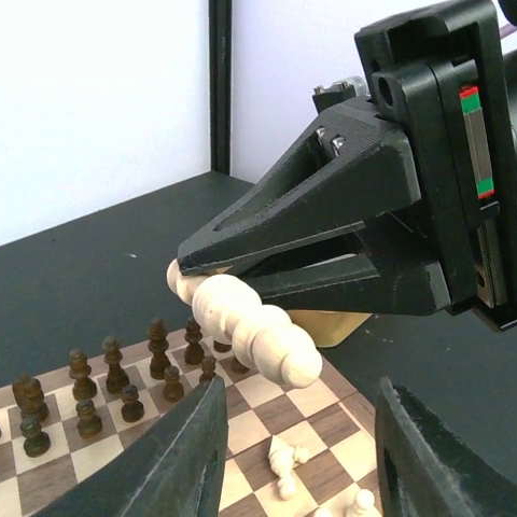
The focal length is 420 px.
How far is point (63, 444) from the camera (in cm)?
28.5
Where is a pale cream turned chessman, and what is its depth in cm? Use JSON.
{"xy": [229, 312], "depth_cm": 11.3}
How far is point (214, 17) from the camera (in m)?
0.73
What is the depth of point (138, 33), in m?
0.64
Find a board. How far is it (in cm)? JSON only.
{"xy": [325, 417], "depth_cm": 32.4}
